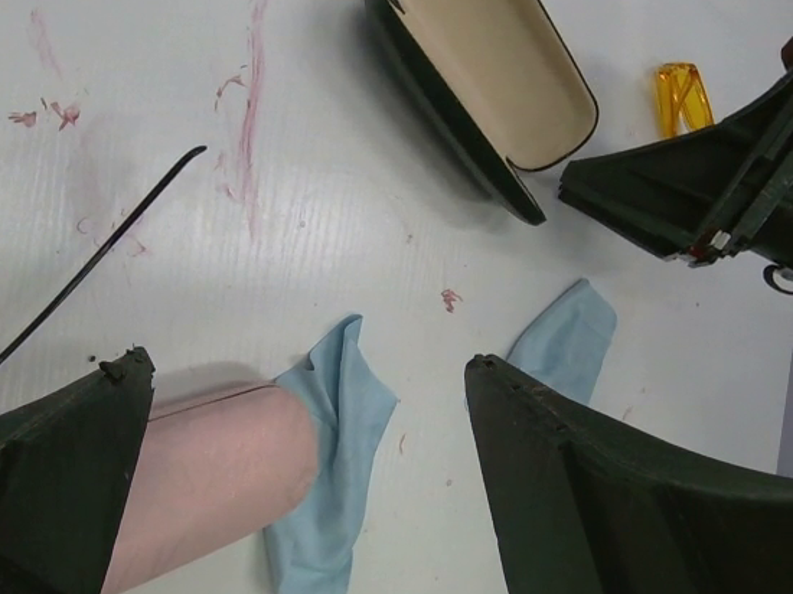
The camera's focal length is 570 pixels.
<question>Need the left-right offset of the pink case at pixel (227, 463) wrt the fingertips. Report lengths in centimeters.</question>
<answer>My estimate is 3.9 cm to the left.</answer>
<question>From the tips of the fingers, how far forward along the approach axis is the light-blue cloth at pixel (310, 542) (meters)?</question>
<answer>0.009 m from the fingertips.</answer>
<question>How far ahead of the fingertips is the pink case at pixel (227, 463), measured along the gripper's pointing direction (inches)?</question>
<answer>About 0.6 in along the axis.</answer>
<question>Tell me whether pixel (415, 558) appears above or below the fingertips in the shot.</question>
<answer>Pixel (415, 558) appears below the fingertips in the shot.</answer>
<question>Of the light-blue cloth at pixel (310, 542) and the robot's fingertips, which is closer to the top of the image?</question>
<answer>The robot's fingertips are closer to the top edge than the light-blue cloth at pixel (310, 542).</answer>
